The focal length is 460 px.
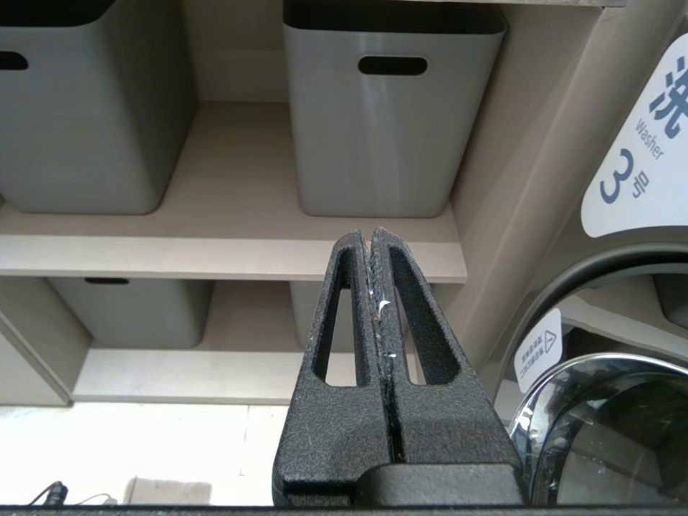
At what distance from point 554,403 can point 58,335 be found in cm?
86.7

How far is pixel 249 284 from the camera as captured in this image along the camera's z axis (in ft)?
3.744

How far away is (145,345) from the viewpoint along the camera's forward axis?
99.9 cm

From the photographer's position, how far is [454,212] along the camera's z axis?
73.5 centimetres

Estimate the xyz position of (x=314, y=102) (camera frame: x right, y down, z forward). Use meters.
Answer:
(-0.036, -0.191, 0.570)

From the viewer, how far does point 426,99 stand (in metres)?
0.566

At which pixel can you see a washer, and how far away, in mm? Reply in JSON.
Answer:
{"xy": [686, 236], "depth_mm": 271}

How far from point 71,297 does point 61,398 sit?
0.728ft

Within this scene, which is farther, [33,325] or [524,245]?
[33,325]

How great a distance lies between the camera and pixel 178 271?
25.86 inches

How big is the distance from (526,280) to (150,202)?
1.790ft

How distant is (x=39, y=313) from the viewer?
0.814 metres

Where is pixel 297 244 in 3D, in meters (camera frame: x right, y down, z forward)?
(-0.069, -0.021, 0.698)

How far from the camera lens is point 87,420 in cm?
94.0

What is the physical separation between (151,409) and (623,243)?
36.69 inches

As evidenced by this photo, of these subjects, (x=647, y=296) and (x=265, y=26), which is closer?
(x=647, y=296)

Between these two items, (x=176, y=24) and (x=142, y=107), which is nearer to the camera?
(x=142, y=107)

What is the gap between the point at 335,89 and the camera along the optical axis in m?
0.555
